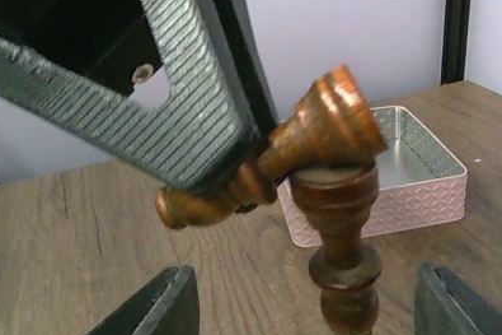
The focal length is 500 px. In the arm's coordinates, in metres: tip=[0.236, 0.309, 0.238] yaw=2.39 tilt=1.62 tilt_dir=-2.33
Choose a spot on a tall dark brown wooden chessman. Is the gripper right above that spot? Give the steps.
Tall dark brown wooden chessman: pixel (325, 148)
Spot straight below the gripper: (304, 296)
Error right in the picture: about 0.005 m
Error up in the picture: about -0.001 m
Picture right, in the arm's axes = (cos(yaw), sin(yaw)) = (cos(2.39), sin(2.39)) = (-0.731, 0.683)
Picture up, in the arm's axes = (-sin(yaw), cos(yaw)) = (-0.683, -0.731)
Move = error right * picture right + error up * picture up = 0.005 * (-0.731, 0.683) + (-0.001) * (-0.683, -0.731) = (-0.003, 0.004) m
New position = tip + move = (0.236, 0.309) + (-0.003, 0.004) = (0.233, 0.313) m
Length of the move = sqrt((-0.003)^2 + 0.004^2) = 0.005 m
Lined up (within 0.02 m)? 0.005 < 0.02, so yes
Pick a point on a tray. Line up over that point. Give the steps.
Tray: pixel (409, 194)
Spot straight below the gripper: (304, 296)
Error right in the picture: about 0.091 m
Error up in the picture: about 0.318 m
Picture right, in the arm's axes = (cos(yaw), sin(yaw)) = (cos(2.39), sin(2.39)) = (-0.731, 0.683)
Picture up, in the arm's axes = (-sin(yaw), cos(yaw)) = (-0.683, -0.731)
Move = error right * picture right + error up * picture up = 0.091 * (-0.731, 0.683) + 0.318 * (-0.683, -0.731) = (-0.284, -0.170) m
New position = tip + move = (0.236, 0.309) + (-0.284, -0.170) = (-0.048, 0.139) m
Length of the move = sqrt((-0.284)^2 + (-0.170)^2) = 0.331 m
Lined up before moving (within 0.02 m)? 0.331 >= 0.02, so no
